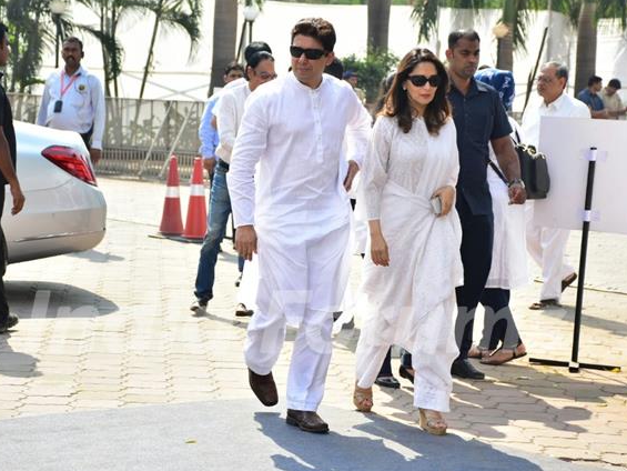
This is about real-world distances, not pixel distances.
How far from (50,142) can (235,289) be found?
2.08 meters

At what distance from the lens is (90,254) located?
45.4 ft

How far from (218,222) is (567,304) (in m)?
3.08

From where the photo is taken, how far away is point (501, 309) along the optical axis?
945cm

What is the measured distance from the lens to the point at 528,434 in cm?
729

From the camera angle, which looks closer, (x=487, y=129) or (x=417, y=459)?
(x=417, y=459)

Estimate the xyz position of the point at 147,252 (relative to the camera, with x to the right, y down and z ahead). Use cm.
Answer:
(-157, 16, 1438)

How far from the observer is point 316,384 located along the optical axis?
6.99 meters

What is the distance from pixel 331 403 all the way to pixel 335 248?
1056mm

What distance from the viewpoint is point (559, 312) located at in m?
11.7

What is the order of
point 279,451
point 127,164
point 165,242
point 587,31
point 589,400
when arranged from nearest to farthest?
point 279,451
point 589,400
point 165,242
point 127,164
point 587,31

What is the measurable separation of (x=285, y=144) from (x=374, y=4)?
2263 centimetres

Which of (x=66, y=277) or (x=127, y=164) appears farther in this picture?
(x=127, y=164)

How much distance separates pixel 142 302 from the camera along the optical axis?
11113 millimetres

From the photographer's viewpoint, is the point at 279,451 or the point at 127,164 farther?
the point at 127,164

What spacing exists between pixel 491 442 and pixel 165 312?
13.5 ft

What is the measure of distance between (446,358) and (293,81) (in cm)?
148

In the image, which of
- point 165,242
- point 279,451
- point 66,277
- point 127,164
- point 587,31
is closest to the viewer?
point 279,451

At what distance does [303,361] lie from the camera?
7033 millimetres

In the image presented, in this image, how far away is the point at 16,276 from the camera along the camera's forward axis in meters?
12.2

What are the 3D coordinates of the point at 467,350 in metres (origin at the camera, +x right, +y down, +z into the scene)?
(0.90, 0.67, 8.99)

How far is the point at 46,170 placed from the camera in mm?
10672

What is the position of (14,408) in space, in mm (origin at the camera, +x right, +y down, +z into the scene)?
(-1413, 817, 7229)
